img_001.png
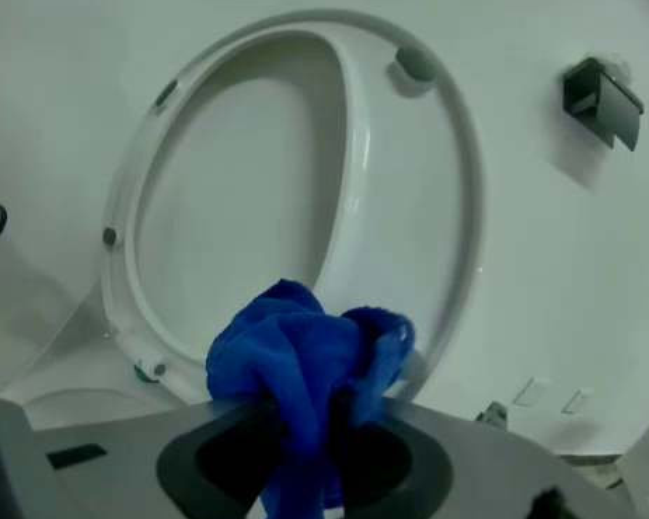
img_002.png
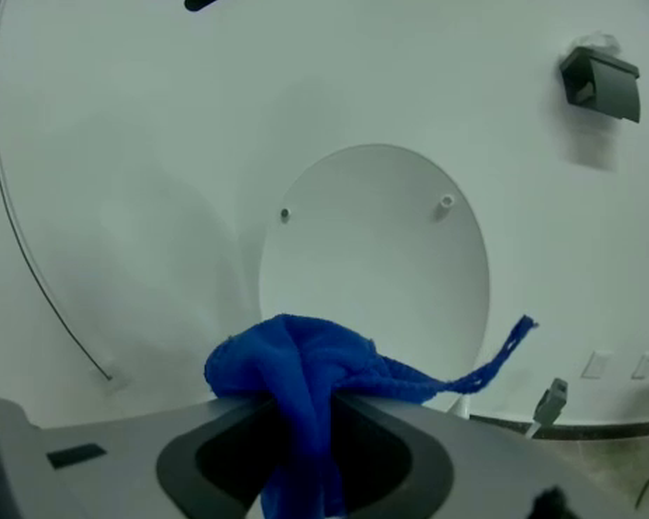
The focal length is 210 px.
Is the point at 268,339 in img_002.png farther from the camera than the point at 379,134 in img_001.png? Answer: no
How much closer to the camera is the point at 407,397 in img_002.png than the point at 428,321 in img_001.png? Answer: 35 mm
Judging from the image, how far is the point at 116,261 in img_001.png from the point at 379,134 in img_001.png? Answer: around 335 mm
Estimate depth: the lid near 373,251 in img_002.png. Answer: around 288 mm
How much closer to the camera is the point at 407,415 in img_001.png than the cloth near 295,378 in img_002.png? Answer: 21 mm
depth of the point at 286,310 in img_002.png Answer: around 365 mm
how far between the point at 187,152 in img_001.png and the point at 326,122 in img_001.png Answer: around 159 mm
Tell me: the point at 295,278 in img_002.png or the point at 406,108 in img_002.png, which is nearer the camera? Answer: the point at 295,278 in img_002.png
